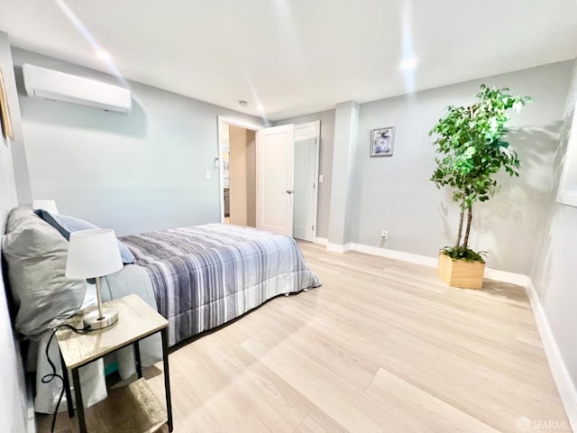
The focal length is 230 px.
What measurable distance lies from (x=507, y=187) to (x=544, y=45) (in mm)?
1318

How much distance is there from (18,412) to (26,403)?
0.34 m

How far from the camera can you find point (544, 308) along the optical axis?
6.17ft

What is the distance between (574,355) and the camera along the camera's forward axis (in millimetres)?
1232

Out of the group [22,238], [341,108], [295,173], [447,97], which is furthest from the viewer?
[295,173]

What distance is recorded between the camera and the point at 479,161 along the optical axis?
2355 mm

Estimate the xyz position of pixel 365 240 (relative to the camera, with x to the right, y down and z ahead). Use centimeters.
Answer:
(124, 38, 376)

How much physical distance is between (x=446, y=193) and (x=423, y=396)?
99.0 inches

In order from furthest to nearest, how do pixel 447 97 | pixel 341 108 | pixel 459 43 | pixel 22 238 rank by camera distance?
pixel 341 108
pixel 447 97
pixel 459 43
pixel 22 238

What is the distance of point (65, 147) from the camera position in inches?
96.1

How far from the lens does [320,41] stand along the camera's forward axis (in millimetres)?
1995

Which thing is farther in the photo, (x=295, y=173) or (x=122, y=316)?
(x=295, y=173)

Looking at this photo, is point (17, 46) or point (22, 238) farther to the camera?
point (17, 46)

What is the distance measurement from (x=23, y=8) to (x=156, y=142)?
5.01ft

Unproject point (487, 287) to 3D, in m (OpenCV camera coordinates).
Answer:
(2.19, 0.78, 2.57)

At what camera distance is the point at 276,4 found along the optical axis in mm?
1604

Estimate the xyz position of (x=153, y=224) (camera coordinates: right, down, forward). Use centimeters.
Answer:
(-184, 10, 318)

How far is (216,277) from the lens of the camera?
1.73m

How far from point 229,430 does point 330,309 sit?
1211 mm

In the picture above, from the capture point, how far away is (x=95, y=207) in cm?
267

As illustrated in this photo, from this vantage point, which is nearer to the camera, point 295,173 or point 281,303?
point 281,303

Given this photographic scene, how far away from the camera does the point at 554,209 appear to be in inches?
85.4

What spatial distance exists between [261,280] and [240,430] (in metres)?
1.09
